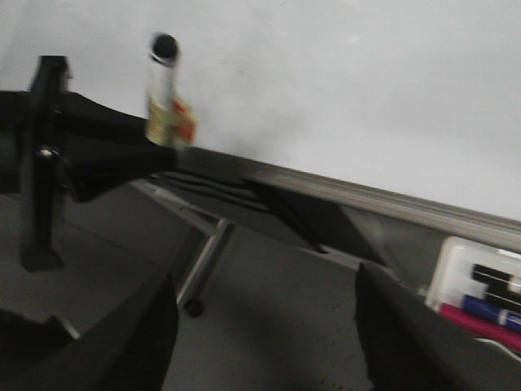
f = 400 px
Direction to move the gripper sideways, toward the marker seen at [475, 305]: right.
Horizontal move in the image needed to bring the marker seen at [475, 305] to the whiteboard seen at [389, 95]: left.
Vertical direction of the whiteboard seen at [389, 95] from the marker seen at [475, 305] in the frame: up
